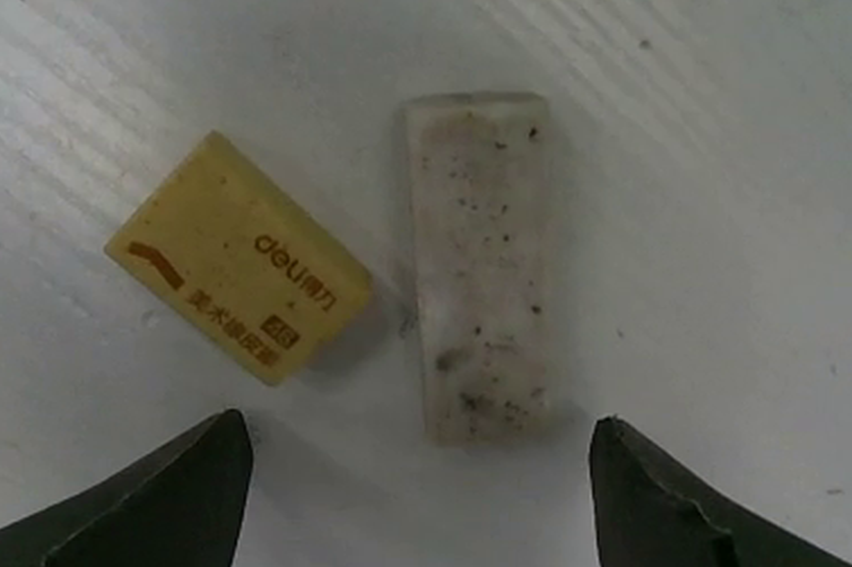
How broad is the small yellowish eraser at pixel (215, 242)?
Answer:
Something like 3.1 centimeters.
How broad is the white eraser at pixel (477, 143)?
Answer:
Close to 1.9 centimeters.
Quick one: depth of the white eraser at pixel (477, 143)?
Answer:
Its depth is about 12.3 centimeters.
